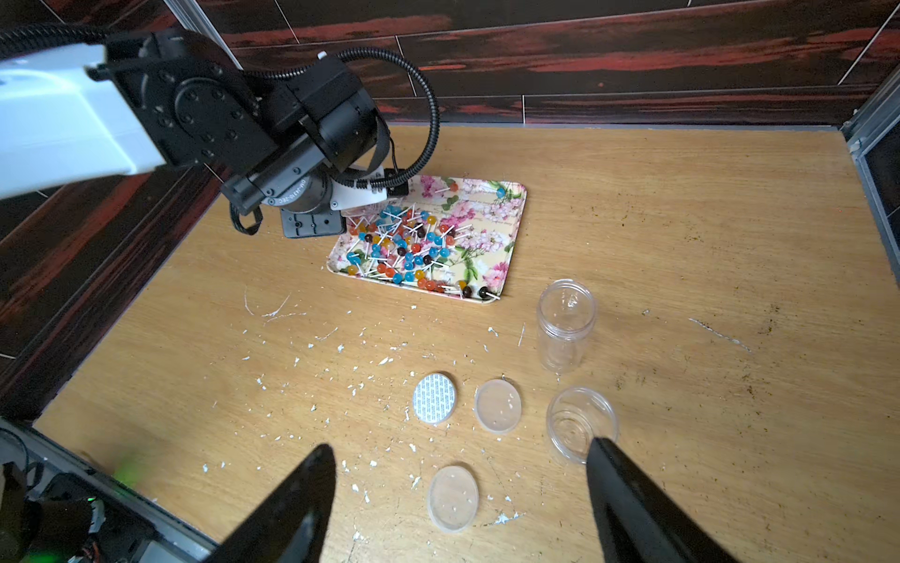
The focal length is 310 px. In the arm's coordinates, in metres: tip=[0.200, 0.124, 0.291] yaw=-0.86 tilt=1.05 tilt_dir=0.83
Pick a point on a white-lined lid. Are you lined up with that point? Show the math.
White-lined lid: at (434, 396)
Spot straight below the gripper: (511, 487)
Error right in the picture ≈ -0.085 m
Error up in the picture ≈ 0.088 m
Picture right, in the arm's axes = (cos(yaw), sin(yaw)) = (cos(-0.86), sin(-0.86)) = (0.652, -0.758)
Picture up, in the arm's axes = (-sin(yaw), cos(yaw)) = (0.758, 0.652)
Move = error right × picture right + error up × picture up = -0.085 × (0.652, -0.758) + 0.088 × (0.758, 0.652) = (0.011, 0.122) m
New position = tip + move = (0.200, 0.124) + (0.011, 0.122) = (0.211, 0.246) m
Distance to move = √(0.011² + 0.122²) = 0.122 m
Lined up (within 0.02 m)? 0.122 ≥ 0.02, so no
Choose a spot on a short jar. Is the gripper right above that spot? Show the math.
Short jar: at (579, 425)
Spot straight below the gripper: (511, 487)
Error right in the picture ≈ 0.078 m
Error up in the picture ≈ 0.055 m
Picture right, in the arm's axes = (cos(yaw), sin(yaw)) = (cos(-0.86), sin(-0.86)) = (0.652, -0.758)
Picture up, in the arm's axes = (-sin(yaw), cos(yaw)) = (0.758, 0.652)
Move = error right × picture right + error up × picture up = 0.078 × (0.652, -0.758) + 0.055 × (0.758, 0.652) = (0.093, -0.023) m
New position = tip + move = (0.200, 0.124) + (0.093, -0.023) = (0.293, 0.101) m
Distance to move = √(0.093² + (-0.023)²) = 0.096 m
Lined up (within 0.02 m)? 0.096 ≥ 0.02, so no
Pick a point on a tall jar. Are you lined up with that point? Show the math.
Tall jar: at (564, 321)
Spot straight below the gripper: (511, 487)
Error right in the picture ≈ 0.066 m
Error up in the picture ≈ 0.123 m
Picture right, in the arm's axes = (cos(yaw), sin(yaw)) = (cos(-0.86), sin(-0.86)) = (0.652, -0.758)
Picture up, in the arm's axes = (-sin(yaw), cos(yaw)) = (0.758, 0.652)
Move = error right × picture right + error up × picture up = 0.066 × (0.652, -0.758) + 0.123 × (0.758, 0.652) = (0.136, 0.030) m
New position = tip + move = (0.200, 0.124) + (0.136, 0.030) = (0.336, 0.154) m
Distance to move = √(0.136² + 0.030²) = 0.139 m
Lined up (within 0.02 m)? 0.139 ≥ 0.02, so no
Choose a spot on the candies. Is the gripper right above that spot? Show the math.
Candies: at (403, 248)
Spot straight below the gripper: (511, 487)
Error right in the picture ≈ -0.147 m
Error up in the picture ≈ 0.306 m
Picture right, in the arm's axes = (cos(yaw), sin(yaw)) = (cos(-0.86), sin(-0.86)) = (0.652, -0.758)
Picture up, in the arm's axes = (-sin(yaw), cos(yaw)) = (0.758, 0.652)
Move = error right × picture right + error up × picture up = -0.147 × (0.652, -0.758) + 0.306 × (0.758, 0.652) = (0.136, 0.311) m
New position = tip + move = (0.200, 0.124) + (0.136, 0.311) = (0.336, 0.435) m
Distance to move = √(0.136² + 0.311²) = 0.339 m
Lined up (within 0.02 m)? 0.339 ≥ 0.02, so no
